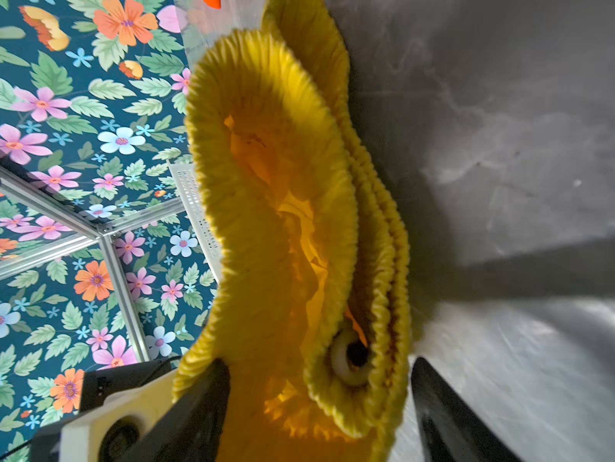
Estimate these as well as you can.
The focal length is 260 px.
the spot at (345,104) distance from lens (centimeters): 9.7
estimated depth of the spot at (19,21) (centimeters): 35.5
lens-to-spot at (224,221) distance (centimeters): 8.5
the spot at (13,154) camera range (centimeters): 51.3
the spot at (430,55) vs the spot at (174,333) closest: spot at (430,55)
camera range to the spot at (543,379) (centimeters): 8.1
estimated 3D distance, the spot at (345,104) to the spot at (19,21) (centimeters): 52.8
